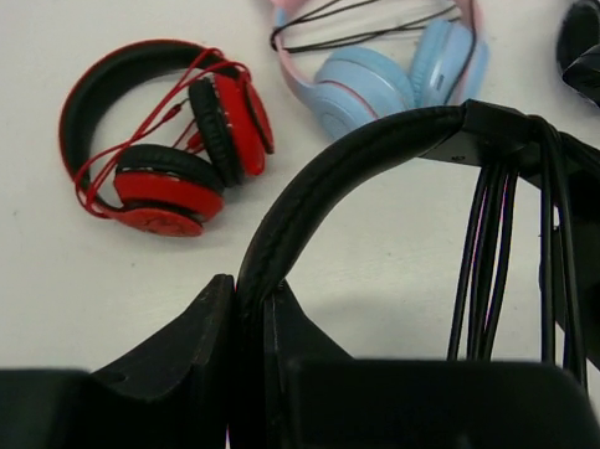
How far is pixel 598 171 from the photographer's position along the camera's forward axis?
0.150m

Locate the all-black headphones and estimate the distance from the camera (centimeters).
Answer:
(364, 155), 13.2 centimeters

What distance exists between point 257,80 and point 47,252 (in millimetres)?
244

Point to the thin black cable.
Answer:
(485,252)

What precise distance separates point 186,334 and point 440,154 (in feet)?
0.316

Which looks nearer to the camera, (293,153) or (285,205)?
(285,205)

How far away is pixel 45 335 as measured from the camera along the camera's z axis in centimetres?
39.0

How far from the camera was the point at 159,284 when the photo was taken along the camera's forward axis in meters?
0.400

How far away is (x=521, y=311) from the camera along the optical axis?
1.275 feet

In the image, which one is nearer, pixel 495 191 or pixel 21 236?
pixel 495 191

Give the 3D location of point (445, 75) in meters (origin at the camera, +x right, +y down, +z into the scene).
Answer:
(0.106, -0.109, 0.363)

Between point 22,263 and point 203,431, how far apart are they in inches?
15.82

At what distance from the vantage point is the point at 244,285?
0.119 meters

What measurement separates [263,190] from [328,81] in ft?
0.350

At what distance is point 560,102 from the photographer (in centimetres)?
43.6

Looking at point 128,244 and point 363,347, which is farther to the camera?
point 128,244

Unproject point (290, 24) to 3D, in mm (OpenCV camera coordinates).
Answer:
(-9, -171, 417)

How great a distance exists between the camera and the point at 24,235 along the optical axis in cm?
41.4

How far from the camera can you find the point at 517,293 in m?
0.392
